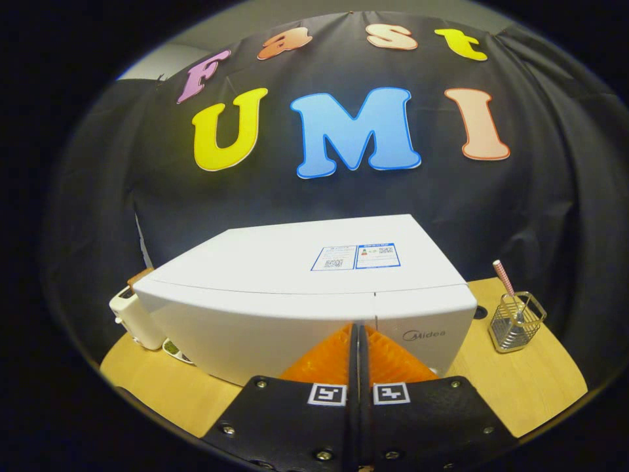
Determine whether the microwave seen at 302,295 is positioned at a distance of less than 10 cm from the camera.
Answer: no
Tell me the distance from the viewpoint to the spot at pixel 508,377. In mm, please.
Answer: ~154 mm
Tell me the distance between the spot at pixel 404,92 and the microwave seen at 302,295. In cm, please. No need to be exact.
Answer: ~63 cm
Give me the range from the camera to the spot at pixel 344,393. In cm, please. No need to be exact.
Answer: ~6 cm
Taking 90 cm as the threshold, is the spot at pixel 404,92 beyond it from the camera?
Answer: no
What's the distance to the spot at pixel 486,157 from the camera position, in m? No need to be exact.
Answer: ~0.42 m
